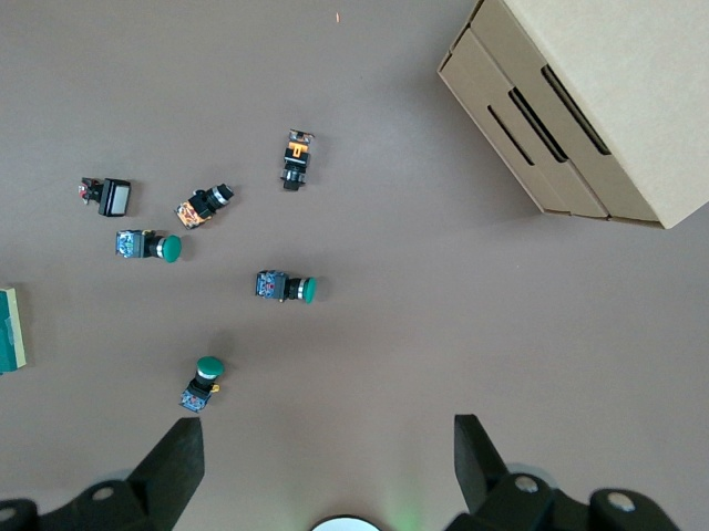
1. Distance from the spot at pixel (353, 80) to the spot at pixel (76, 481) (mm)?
744
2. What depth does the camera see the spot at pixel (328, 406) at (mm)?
646
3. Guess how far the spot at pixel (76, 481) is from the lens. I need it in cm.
67.5
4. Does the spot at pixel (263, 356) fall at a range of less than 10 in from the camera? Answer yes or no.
No
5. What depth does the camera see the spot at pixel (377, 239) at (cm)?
59.9
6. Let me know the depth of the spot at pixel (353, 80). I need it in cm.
56.1
